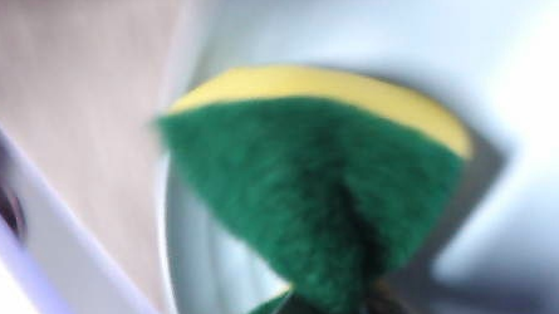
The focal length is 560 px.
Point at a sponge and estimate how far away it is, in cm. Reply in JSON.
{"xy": [331, 170], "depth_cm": 12.9}
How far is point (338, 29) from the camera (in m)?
0.153
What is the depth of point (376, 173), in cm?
13.1
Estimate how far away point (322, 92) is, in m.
0.147
